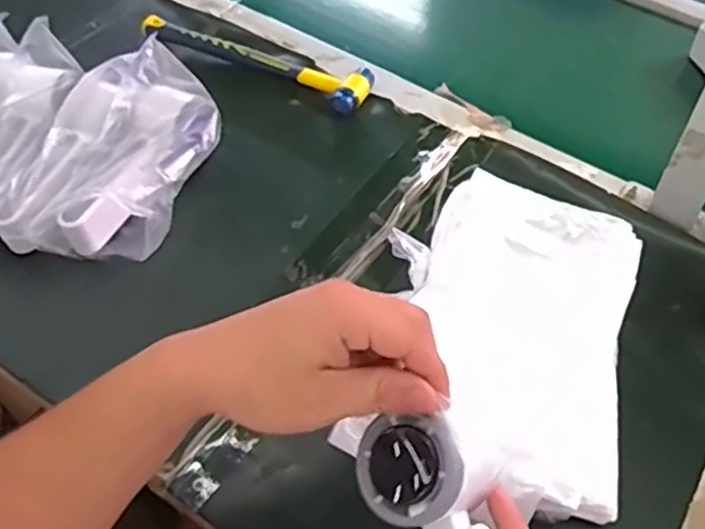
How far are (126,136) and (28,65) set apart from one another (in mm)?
125

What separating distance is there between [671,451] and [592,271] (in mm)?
137

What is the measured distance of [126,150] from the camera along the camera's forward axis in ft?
1.917

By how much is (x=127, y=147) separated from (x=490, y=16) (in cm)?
196.9

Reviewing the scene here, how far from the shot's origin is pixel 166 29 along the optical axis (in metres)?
0.733

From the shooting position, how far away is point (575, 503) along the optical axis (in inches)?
16.22

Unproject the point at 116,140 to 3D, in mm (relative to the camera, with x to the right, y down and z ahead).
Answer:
(-187, -100, 586)

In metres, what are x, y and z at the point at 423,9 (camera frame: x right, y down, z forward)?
(0.252, -0.890, 2.436)

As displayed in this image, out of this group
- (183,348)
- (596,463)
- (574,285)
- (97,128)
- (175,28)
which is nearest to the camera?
(183,348)

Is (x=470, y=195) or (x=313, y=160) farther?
(x=313, y=160)

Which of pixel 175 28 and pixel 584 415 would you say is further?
pixel 175 28

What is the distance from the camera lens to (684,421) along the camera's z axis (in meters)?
0.482

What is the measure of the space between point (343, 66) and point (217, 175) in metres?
0.187

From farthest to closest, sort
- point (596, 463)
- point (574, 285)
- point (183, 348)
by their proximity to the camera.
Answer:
point (574, 285) → point (596, 463) → point (183, 348)

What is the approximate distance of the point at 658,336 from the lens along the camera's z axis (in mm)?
513

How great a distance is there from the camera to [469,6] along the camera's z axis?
235.2 centimetres

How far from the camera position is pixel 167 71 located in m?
0.626

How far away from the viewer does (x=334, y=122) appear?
0.679 meters

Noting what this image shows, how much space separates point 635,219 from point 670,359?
5.07 inches

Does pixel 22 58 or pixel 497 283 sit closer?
pixel 497 283

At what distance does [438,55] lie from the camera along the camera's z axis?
2510mm

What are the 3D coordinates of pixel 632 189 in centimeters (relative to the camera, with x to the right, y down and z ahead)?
(25.8, -6.9, 62.3)

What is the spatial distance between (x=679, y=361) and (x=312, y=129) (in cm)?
38.5
